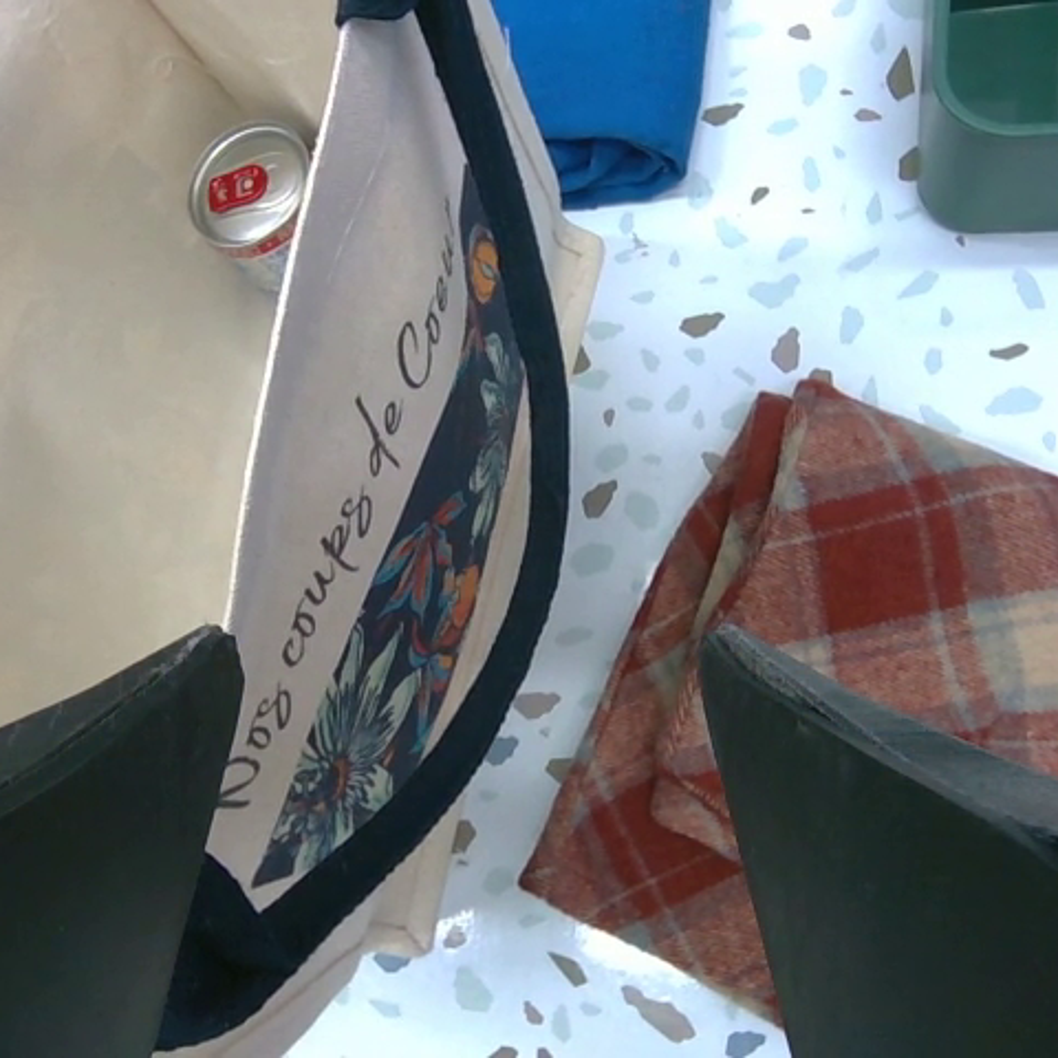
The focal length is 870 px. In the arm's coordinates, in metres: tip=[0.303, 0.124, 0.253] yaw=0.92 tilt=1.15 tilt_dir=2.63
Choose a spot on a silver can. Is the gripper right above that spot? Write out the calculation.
Silver can: at (252, 175)
Going straight down, the gripper lands at: (634, 717)
Offset right in the image: about -0.115 m
Offset up in the image: about 0.192 m
Image right, in the arm's axes = (cos(yaw), sin(yaw)) = (cos(0.92), sin(0.92)) = (0.606, 0.796)
Image up, in the arm's axes = (-sin(yaw), cos(yaw)) = (-0.796, 0.606)
Move = offset right * image right + offset up * image up = -0.115 * (0.606, 0.796) + 0.192 * (-0.796, 0.606) = (-0.223, 0.025) m
Target = tip + move = (0.303, 0.124) + (-0.223, 0.025) = (0.080, 0.149) m
Distance to move = sqrt((-0.223)^2 + 0.025^2) = 0.224 m
Lined up (within 0.02 m)? 0.224 >= 0.02, so no
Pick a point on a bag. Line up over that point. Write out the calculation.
Bag: at (51, 446)
Going straight down, the gripper lands at: (634, 717)
Offset right in the image: about -0.201 m
Offset up in the image: about 0.099 m
Image right, in the arm's axes = (cos(yaw), sin(yaw)) = (cos(0.92), sin(0.92)) = (0.606, 0.796)
Image up, in the arm's axes = (-sin(yaw), cos(yaw)) = (-0.796, 0.606)
Move = offset right * image right + offset up * image up = -0.201 * (0.606, 0.796) + 0.099 * (-0.796, 0.606) = (-0.201, -0.100) m
Target = tip + move = (0.303, 0.124) + (-0.201, -0.100) = (0.102, 0.024) m
Distance to move = sqrt((-0.201)^2 + (-0.100)^2) = 0.225 m
Lined up already (within 0.02 m)? 0.225 >= 0.02, so no
